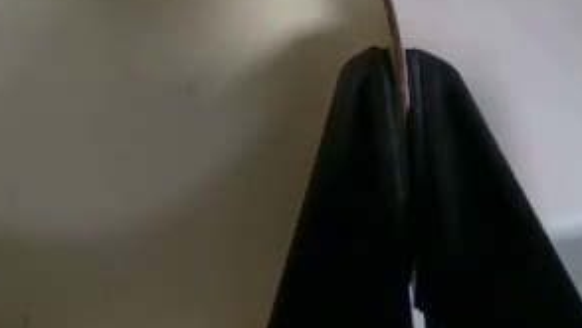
**Any idea how far the spot at pixel (101,143) is from the spot at pixel (266,111)? Use centimetres. Roughly is fine. Number only.**
5

**Looking at this photo, what's the depth of the spot at pixel (262,44)? Use centimetres. Roughly is fine. Number only.**
17

**Where along the depth axis is the spot at pixel (129,109), counting from the camera? Use centimetres. Roughly is fine. Number only.**
18

**Find the depth of the spot at pixel (52,85). Use centimetres. Roughly is fine. Number only.**
18

**From this vantage point, how far off is the spot at pixel (101,143)? Use centimetres. Roughly is fine. Number only.**
18

**Where along the depth axis is the spot at pixel (250,224), counting from the camera? Use centimetres. Roughly is fine. Number only.**
17

**What is the depth value of the spot at pixel (44,257)? Use centimetres. Roughly is fine. Number only.**
18

